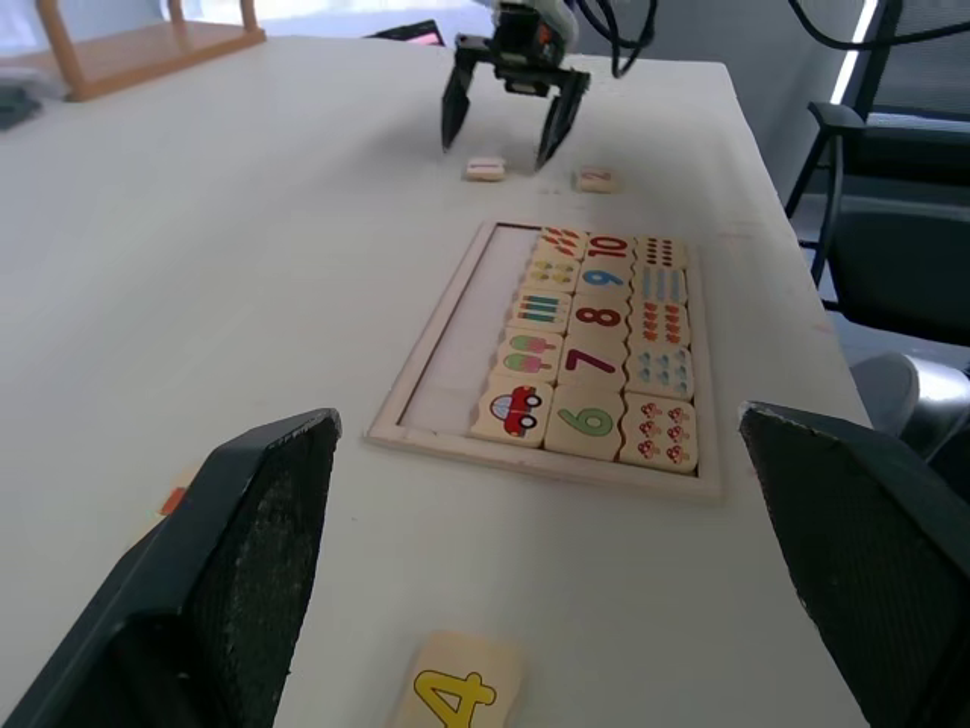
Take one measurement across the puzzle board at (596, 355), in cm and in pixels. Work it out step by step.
Real span ≈ 12.9 cm
Edge pixels: (424, 329), (710, 373)
Span in pixels = sqrt((710 - 424)^2 + (373 - 329)^2) = 289 px
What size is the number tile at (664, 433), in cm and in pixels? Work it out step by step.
Real span ≈ 2.9 cm
Edge pixels: (620, 427), (696, 439)
Span in pixels = sqrt((696 - 620)^2 + (439 - 427)^2) = 77 px
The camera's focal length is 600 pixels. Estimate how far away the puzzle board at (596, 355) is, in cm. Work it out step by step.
Distance from the camera = focal length * real span / span in pixels = 600 * 12.9 / 289 = 26.8 cm
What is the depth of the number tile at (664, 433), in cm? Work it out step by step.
Distance from the camera = focal length * real span / span in pixels = 600 * 2.9 / 77 = 22.6 cm
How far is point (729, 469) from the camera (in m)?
0.218
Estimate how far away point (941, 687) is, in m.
0.060
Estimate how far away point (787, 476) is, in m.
0.088
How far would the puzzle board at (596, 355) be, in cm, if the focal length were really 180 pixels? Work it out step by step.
Distance from the camera = focal length * real span / span in pixels = 180 * 12.9 / 289 = 8.0 cm
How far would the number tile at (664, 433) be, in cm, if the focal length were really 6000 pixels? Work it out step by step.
Distance from the camera = focal length * real span / span in pixels = 6000 * 2.9 / 77 = 226.0 cm
